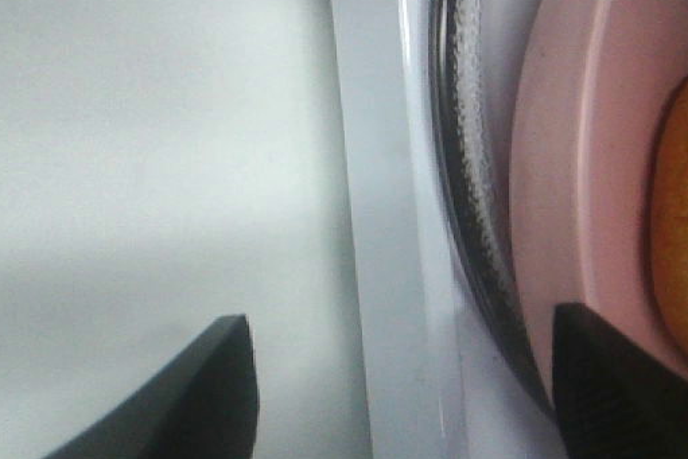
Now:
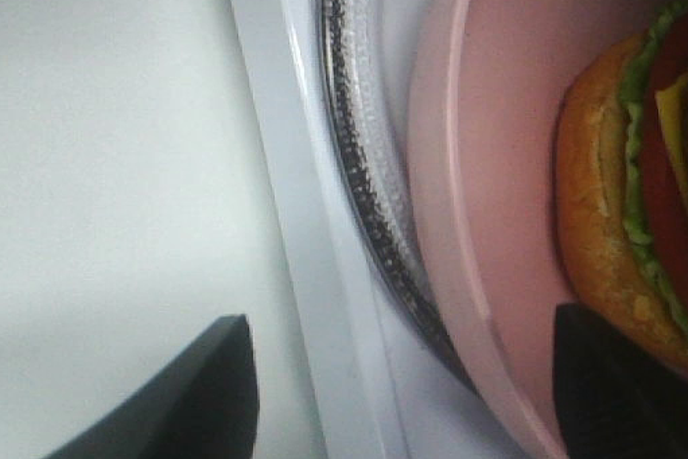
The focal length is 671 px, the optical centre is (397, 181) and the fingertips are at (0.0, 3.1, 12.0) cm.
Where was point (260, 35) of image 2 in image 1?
out of view
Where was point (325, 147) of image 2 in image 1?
[421, 123]
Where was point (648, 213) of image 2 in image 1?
out of view
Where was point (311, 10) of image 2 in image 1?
out of view
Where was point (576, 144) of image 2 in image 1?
out of view
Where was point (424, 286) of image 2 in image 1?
[508, 290]
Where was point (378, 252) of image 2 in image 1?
[466, 243]
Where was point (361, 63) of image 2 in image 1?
[471, 33]
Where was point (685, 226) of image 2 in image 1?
out of view
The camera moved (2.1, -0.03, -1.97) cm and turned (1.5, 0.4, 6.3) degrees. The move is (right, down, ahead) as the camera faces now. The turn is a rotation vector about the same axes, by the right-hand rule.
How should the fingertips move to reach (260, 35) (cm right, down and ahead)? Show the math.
In image 1: out of view, so can't triangulate
Depth by eye ≈ 16.9 cm
Right of the camera = (x − centre x) × depth / focal length = (260 − 397) × 16.9 / 671 = -3.5 cm
Down from the camera = (y − centre y) × depth / focal length = (35 − 181) × 16.9 / 671 = -3.7 cm
From the fingertips = (right, down, depth) − fingertips = (-3.5, -3.7, 16.9) − (0.0, 3.1, 12.0) = (-3.5, -6.8, 4.9) cm
Between the fingers? no
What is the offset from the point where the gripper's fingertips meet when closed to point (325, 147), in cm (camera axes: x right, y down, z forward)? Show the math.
In image 1: (421, 123)
Lens distortion: small
Without the rotation = (421, 123) rotated by (-1.5, -0.4, -6.3) degrees = (411, 139)
Parallax in x = 411 − 325 = 86 px
Pixels from centre = 411 − 397 = 14 px
Depth = (focal length × move right − pixels from centre × move ahead) / parallax = (671 × 2.1 − 14 × (-1.97)) / 86 = (1409.1 − (-27.58)) / 86 = 1436.68 / 86 = 16.7 cm
Right of the camera = (x − centre x) × depth / focal length = (325 − 397) × 16.7 / 671 = -1.8 cm
Down from the camera = (y − centre y) × depth / focal length = (147 − 181) × 16.7 / 671 = -0.8 cm
From the fingertips = (right, down, depth) − fingertips = (-1.8, -0.8, 16.7) − (0.0, 3.1, 12.0) = (-1.8, -3.9, 4.7) cm
Between the fingers? no
